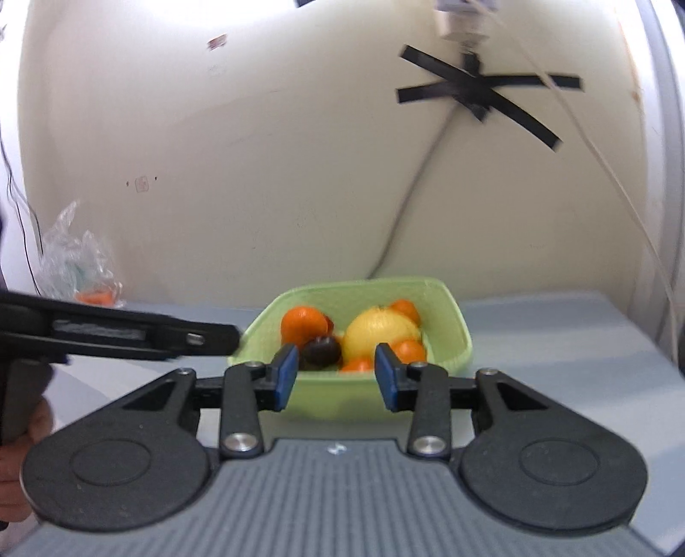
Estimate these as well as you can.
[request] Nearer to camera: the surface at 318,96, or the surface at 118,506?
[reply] The surface at 118,506.
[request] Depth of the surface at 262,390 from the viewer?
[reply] 3.6 in.
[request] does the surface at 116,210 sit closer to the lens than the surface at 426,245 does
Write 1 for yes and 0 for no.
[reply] 0
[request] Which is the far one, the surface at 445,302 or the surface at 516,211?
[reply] The surface at 516,211.
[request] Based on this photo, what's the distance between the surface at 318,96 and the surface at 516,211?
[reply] 10.3 in.
